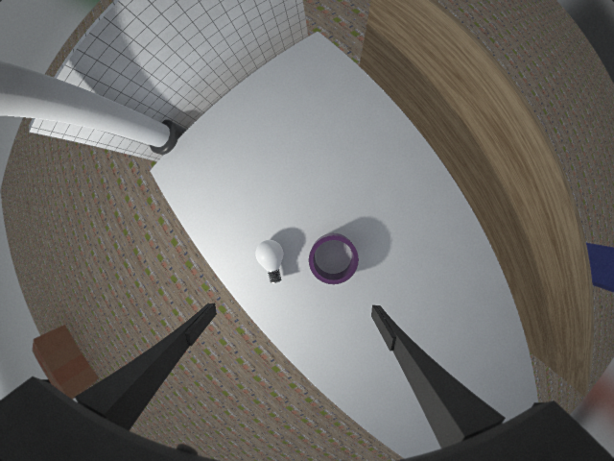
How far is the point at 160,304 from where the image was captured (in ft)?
4.452

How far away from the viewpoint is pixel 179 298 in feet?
4.377

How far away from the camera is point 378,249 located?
0.474 metres

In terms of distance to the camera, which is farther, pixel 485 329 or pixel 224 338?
pixel 224 338

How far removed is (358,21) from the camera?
1086 mm

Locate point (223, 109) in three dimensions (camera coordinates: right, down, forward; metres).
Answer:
(-0.195, -0.279, 0.480)

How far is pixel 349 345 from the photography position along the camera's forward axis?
49.7 cm

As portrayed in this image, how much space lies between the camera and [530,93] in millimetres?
989

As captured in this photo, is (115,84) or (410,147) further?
(410,147)

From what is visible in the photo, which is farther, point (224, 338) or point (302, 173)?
point (224, 338)

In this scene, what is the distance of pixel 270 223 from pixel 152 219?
1236mm

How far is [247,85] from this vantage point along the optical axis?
0.470m

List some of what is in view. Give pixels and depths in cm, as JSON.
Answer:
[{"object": "bulb", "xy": [271, 258], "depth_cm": 44.2}]

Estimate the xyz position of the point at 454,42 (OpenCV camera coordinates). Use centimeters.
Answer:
(32.2, -41.0, 33.3)

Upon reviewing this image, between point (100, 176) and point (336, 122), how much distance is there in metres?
1.915

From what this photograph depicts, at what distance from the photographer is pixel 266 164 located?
48.2 cm

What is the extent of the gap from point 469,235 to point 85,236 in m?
2.439

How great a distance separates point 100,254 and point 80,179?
71.8cm
